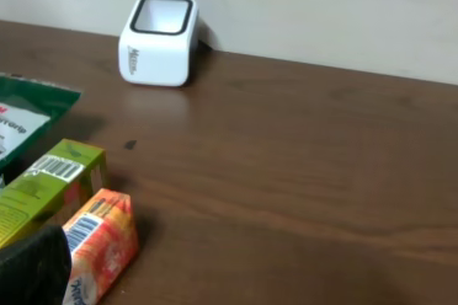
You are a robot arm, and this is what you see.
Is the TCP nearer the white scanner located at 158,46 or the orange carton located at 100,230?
the orange carton
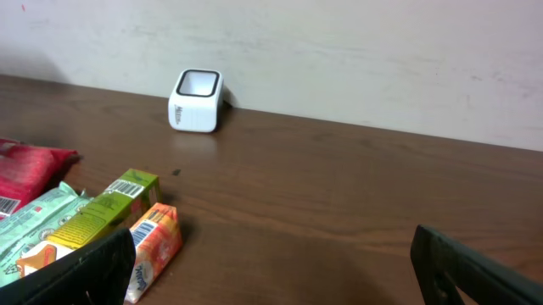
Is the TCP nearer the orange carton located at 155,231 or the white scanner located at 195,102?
the orange carton
